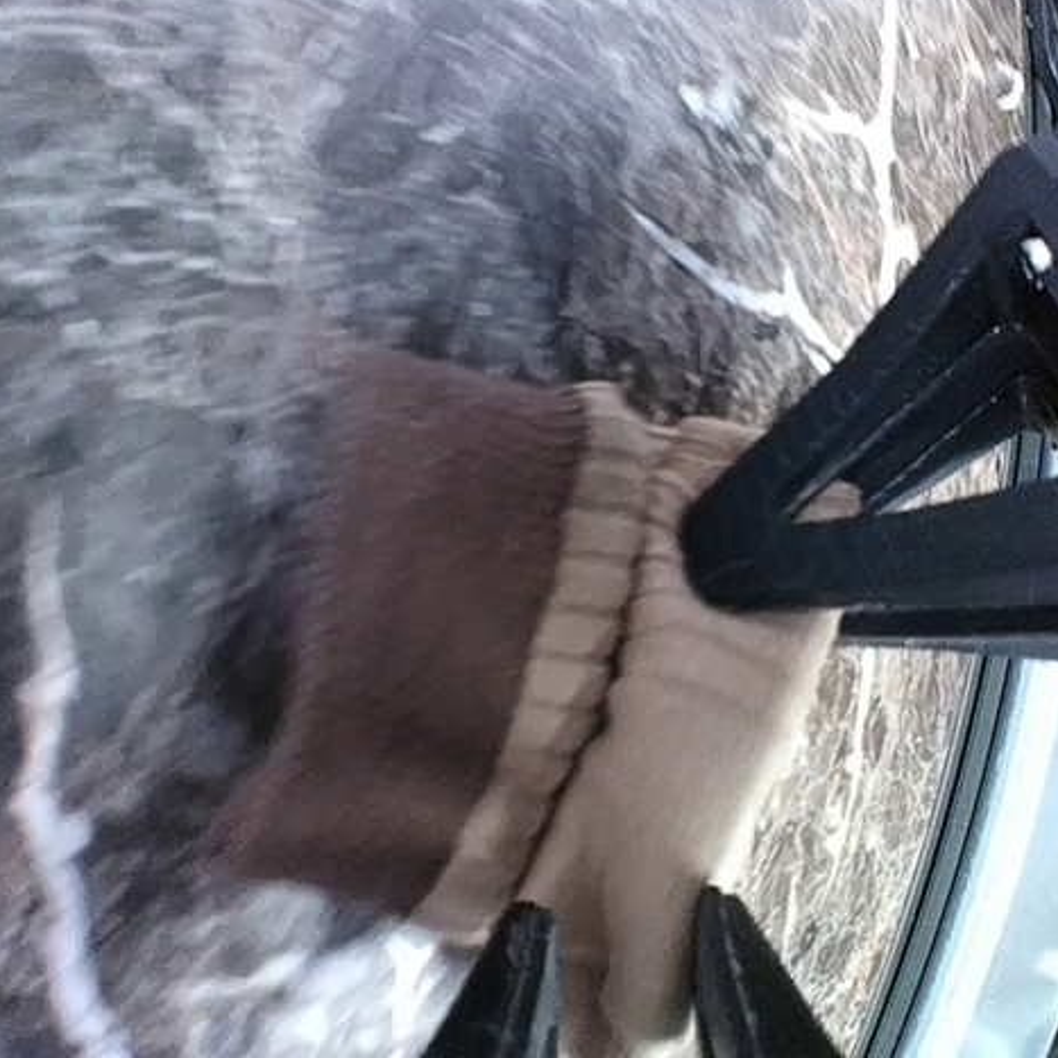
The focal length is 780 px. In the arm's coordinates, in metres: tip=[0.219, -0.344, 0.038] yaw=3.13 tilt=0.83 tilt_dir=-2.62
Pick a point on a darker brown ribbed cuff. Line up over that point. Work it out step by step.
Darker brown ribbed cuff: pixel (449, 458)
Going straight down, the gripper lands at: (625, 923)
Gap right in the picture ~ -0.009 m
Gap up in the picture ~ 0.059 m
Picture right, in the arm's axes = (cos(yaw), sin(yaw)) = (cos(3.13), sin(3.13)) = (-1.000, 0.012)
Picture up, in the arm's axes = (-sin(yaw), cos(yaw)) = (-0.012, -1.000)
Move = gap right * picture right + gap up * picture up = -0.009 * (-1.000, 0.012) + 0.059 * (-0.012, -1.000) = (0.008, -0.059) m
Target = tip + move = (0.219, -0.344) + (0.008, -0.059) = (0.227, -0.403) m
Length of the move = sqrt(0.008**2 + (-0.059)**2) = 0.060 m
Lined up before the move (within 0.02 m)? 0.060 >= 0.02, so no
